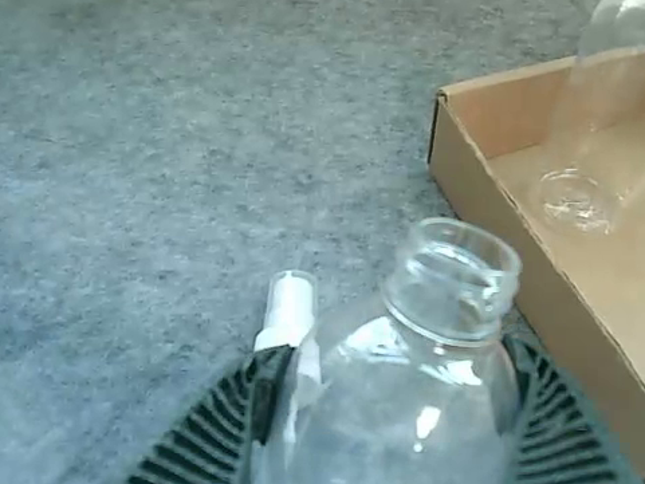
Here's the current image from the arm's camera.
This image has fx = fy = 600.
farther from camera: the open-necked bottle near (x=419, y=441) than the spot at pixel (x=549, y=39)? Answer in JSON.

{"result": false}

